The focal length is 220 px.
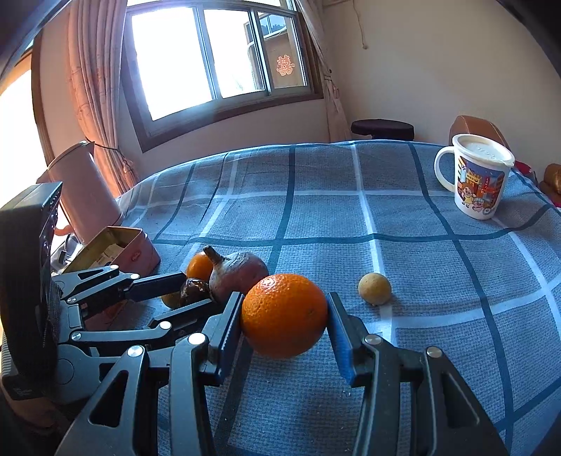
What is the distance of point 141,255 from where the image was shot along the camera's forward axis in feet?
0.732

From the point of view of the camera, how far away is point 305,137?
1879mm

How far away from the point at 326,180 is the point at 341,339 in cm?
27.0

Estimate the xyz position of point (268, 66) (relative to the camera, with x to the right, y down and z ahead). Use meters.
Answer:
(-0.123, -1.445, 1.339)

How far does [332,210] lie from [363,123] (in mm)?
1836

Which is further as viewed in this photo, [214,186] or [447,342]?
[214,186]

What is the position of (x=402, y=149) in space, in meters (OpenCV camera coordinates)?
(0.194, -0.150, 0.288)

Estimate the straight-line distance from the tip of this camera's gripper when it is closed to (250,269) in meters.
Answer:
0.041

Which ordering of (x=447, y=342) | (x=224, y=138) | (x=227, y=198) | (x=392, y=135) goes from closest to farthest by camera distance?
(x=447, y=342), (x=227, y=198), (x=224, y=138), (x=392, y=135)

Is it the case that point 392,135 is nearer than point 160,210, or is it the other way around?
point 160,210

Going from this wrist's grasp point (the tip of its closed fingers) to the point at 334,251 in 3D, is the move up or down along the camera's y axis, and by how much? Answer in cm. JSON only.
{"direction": "up", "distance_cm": 2.7}

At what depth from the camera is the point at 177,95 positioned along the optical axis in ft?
3.295

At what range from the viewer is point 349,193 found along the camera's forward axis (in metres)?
0.295

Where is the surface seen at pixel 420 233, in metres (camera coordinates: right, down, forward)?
(0.157, -0.010, 0.208)

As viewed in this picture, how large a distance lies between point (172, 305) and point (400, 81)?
244.9cm

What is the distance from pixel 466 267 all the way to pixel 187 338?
238 millimetres

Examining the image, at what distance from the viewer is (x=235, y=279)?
15.2 centimetres

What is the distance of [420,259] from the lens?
0.590 ft

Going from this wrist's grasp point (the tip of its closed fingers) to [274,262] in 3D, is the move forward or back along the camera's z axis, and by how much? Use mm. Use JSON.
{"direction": "forward", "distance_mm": 88}

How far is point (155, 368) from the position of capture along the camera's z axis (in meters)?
0.060

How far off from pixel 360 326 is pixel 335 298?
0.023 meters

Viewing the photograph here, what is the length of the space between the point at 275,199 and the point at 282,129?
1.596m

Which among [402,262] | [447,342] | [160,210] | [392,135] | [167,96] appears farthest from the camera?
[392,135]

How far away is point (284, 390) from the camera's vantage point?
0.381ft

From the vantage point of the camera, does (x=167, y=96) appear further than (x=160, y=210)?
Yes

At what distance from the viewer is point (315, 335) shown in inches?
3.73

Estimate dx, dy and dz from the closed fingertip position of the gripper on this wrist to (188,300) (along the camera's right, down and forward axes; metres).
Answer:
(-0.074, 0.009, 0.020)
